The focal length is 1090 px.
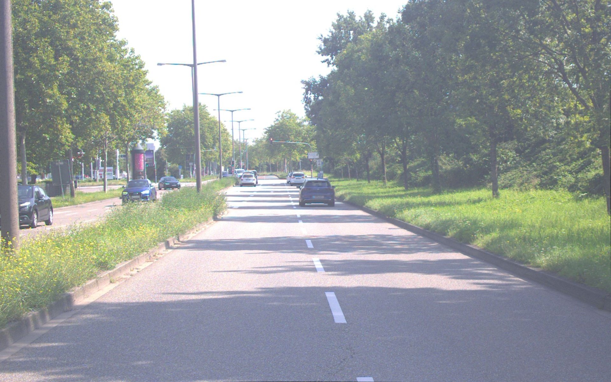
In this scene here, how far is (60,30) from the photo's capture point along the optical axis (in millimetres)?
62904

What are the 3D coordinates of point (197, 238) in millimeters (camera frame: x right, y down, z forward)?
(-2544, 1238, 26217)

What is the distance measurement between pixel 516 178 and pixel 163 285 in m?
37.3

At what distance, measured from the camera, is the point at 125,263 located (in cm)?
1639

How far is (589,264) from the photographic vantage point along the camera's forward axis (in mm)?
14651

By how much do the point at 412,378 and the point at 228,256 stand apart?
40.8 ft

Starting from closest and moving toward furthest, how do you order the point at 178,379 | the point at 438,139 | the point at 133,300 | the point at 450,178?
the point at 178,379
the point at 133,300
the point at 438,139
the point at 450,178

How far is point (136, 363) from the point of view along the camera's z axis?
888 cm

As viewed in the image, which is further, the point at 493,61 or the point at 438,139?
the point at 438,139

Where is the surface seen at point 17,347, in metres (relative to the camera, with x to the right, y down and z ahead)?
(-2.56, 1.43, 9.77)

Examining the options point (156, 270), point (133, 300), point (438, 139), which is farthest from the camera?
point (438, 139)

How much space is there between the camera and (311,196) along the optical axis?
5478 cm

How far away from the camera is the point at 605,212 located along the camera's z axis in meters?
28.8

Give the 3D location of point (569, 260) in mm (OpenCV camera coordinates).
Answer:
(3786, 1038, 15539)

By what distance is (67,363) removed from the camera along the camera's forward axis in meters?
8.96

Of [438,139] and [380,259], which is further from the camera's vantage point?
[438,139]

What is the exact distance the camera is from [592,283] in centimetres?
1369

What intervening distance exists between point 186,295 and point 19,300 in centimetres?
400

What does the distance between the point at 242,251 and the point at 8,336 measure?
12.1 metres

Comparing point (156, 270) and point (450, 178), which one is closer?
point (156, 270)

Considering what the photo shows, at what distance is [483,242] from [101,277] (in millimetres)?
9728

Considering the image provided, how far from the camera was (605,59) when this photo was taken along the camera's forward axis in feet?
78.2

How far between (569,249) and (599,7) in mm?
8690
